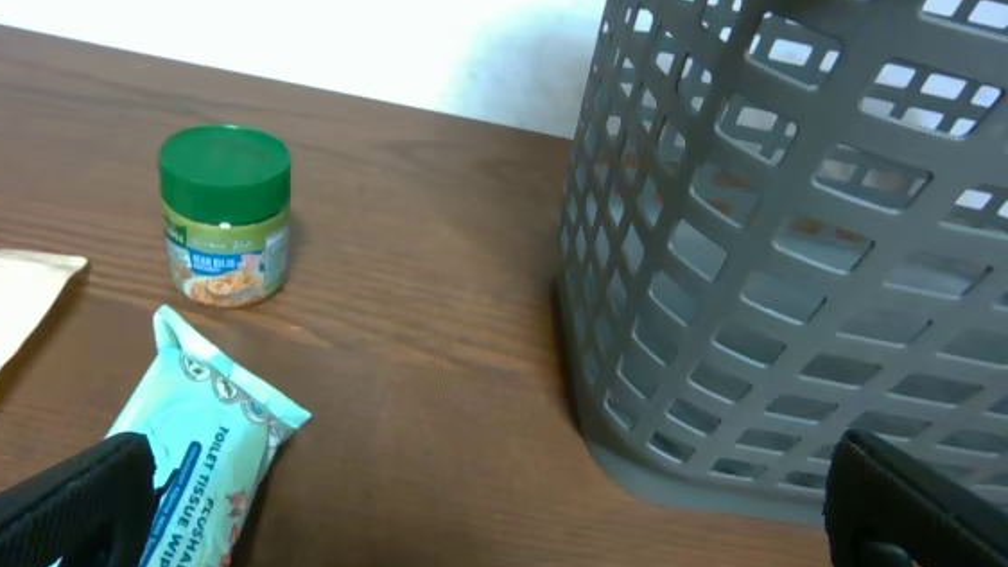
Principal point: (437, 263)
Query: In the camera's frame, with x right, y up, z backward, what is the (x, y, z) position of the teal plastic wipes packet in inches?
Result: (-3.4, -2.4, -8.8)
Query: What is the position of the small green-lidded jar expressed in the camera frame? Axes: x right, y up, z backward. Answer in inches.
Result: (-4.3, 2.0, -11.7)
